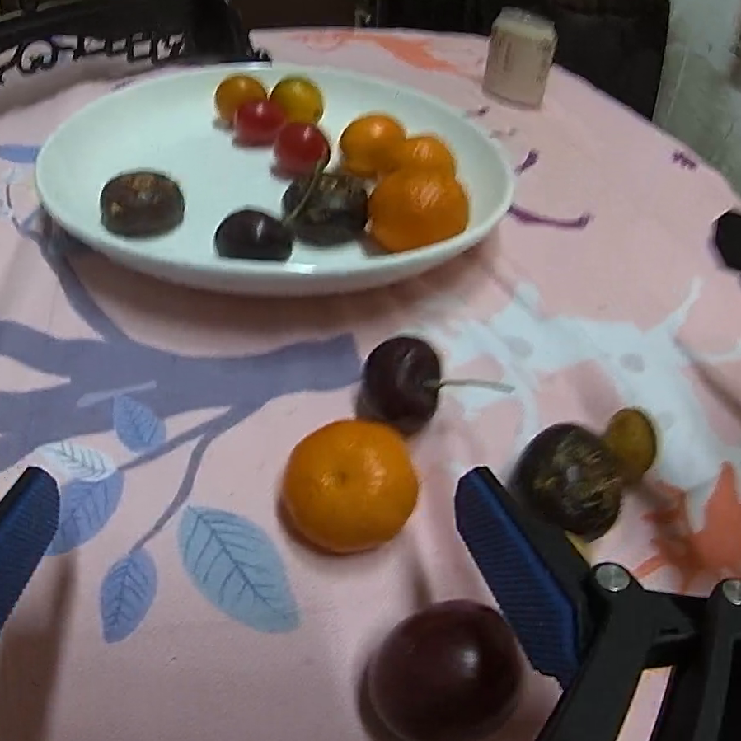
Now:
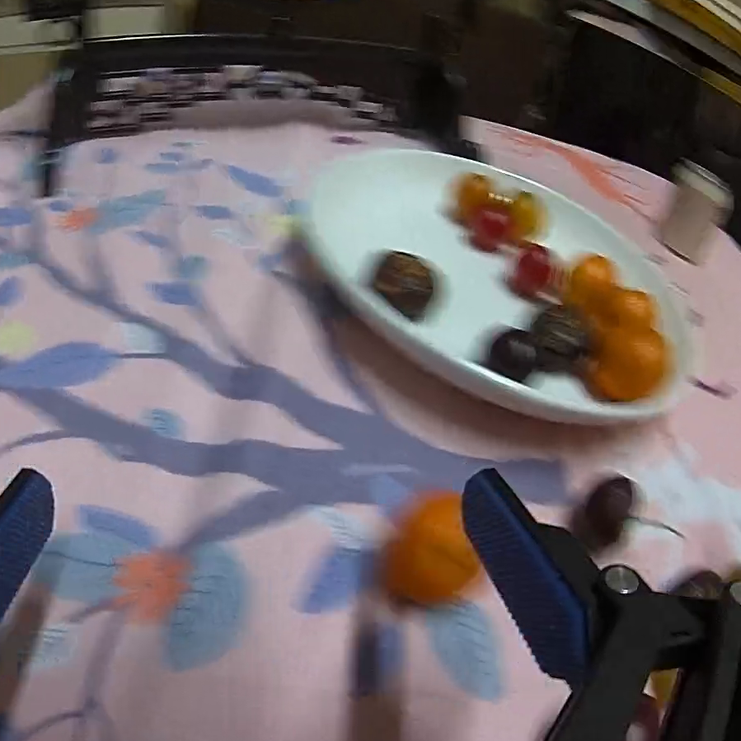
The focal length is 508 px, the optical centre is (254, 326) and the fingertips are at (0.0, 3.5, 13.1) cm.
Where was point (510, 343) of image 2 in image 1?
[243, 222]
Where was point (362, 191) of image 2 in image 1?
[104, 127]
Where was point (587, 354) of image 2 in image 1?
[358, 213]
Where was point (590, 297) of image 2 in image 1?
[371, 158]
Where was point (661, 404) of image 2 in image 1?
[453, 241]
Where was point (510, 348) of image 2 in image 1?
[244, 228]
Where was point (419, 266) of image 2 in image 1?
[147, 178]
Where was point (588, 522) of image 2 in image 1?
[378, 401]
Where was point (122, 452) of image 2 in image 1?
out of view
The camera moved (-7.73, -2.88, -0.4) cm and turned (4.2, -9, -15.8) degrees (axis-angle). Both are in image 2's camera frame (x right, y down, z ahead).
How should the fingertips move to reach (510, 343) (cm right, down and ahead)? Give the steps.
Match in image 1: (243, 222)
Lens distortion: too large to triangulate
Depth ≈ 20.0 cm
Right of the camera ≈ 11.1 cm
Down from the camera ≈ 0.7 cm
From the fingertips = (right, down, depth) - fingertips = (11.1, 0.7, 20.0) - (0.0, 3.5, 13.1) = (11.1, -2.8, 6.9) cm
Between the fingers? no
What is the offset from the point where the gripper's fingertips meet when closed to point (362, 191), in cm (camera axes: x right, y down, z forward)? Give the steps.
Match in image 1: (104, 127)
Lens distortion: too large to triangulate
Depth ≈ 31.9 cm
Right of the camera ≈ 7.0 cm
Down from the camera ≈ -8.9 cm
From the fingertips = (right, down, depth) - fingertips = (7.0, -8.9, 31.9) - (0.0, 3.5, 13.1) = (7.0, -12.4, 18.8) cm
Between the fingers? no
